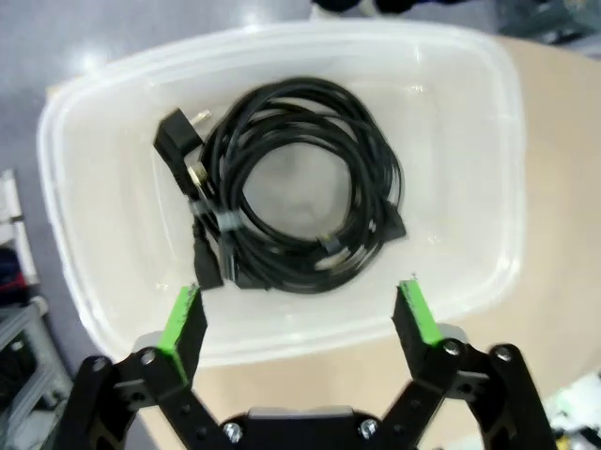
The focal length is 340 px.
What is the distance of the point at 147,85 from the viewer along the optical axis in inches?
8.29

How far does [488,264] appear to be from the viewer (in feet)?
0.815

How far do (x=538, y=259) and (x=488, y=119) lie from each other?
257 millimetres

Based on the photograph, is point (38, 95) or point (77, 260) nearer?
point (77, 260)

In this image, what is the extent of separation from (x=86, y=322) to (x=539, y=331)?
21.87 inches

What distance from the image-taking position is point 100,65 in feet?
3.343

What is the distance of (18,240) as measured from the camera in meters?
1.097

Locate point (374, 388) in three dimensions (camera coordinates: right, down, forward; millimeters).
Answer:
(94, 200, 391)

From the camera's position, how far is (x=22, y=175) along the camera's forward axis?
3.529ft

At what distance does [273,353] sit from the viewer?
0.231 meters

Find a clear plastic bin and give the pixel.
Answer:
(488, 141)

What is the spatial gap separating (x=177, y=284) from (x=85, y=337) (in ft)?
4.437

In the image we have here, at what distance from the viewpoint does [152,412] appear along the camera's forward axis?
1.211 feet

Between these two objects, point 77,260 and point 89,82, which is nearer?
point 89,82

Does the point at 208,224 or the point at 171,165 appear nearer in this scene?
the point at 171,165

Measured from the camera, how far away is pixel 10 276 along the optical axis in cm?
107.7

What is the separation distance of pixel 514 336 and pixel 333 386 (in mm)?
266

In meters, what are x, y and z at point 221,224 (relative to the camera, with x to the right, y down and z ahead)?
(-0.056, -0.004, 0.237)
